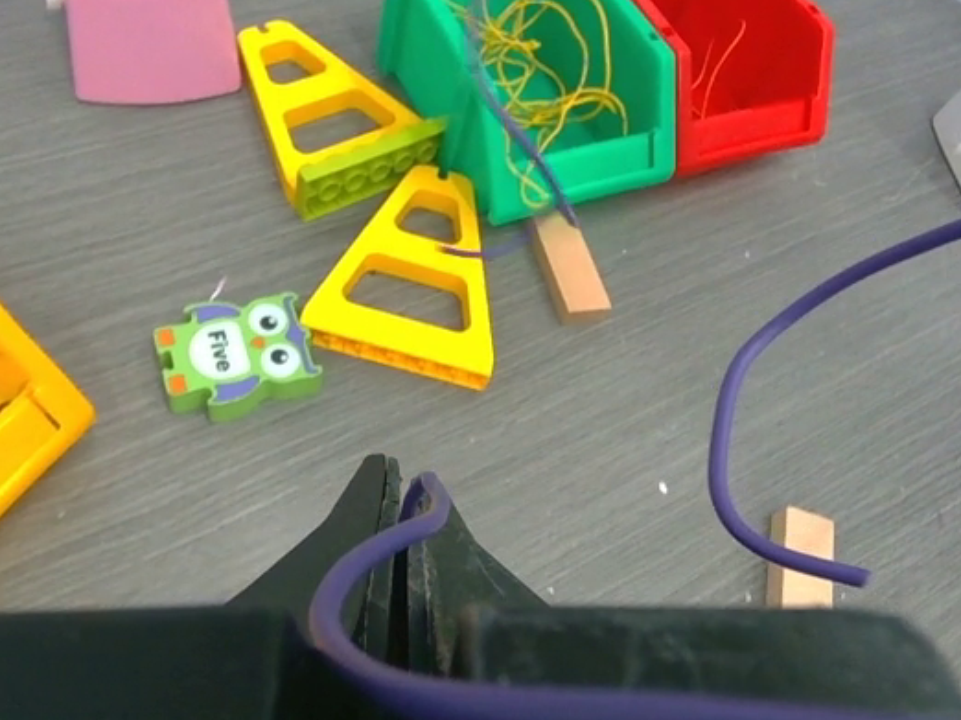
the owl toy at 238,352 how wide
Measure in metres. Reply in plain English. The width of the owl toy at 238,352 is 0.068 m.
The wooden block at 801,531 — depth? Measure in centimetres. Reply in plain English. From the viewpoint of this photo, the wooden block at 801,531 is 37.2 cm away.
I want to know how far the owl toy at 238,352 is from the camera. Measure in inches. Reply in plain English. Seen from the camera, the owl toy at 238,352 lies at a depth of 14.3 in.
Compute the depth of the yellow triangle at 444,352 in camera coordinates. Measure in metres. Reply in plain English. From where the picture was taken, the yellow triangle at 444,352 is about 0.385 m away.
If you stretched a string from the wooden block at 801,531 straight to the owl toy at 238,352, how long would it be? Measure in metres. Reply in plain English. The vector from the wooden block at 801,531 to the owl toy at 238,352 has a length of 0.275 m.
